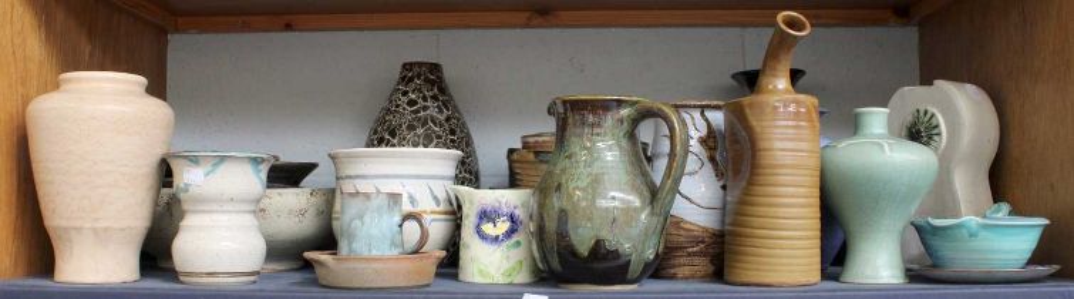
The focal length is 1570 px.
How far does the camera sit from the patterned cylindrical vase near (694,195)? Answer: 7 feet
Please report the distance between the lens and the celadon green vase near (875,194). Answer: 7 feet
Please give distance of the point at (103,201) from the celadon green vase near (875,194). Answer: 3 feet
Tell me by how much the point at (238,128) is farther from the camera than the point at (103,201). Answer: 2 feet
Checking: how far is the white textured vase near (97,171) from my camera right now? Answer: 7 feet
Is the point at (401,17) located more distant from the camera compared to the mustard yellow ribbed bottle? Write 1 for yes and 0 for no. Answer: 1
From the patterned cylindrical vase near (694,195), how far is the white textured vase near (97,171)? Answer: 3 feet
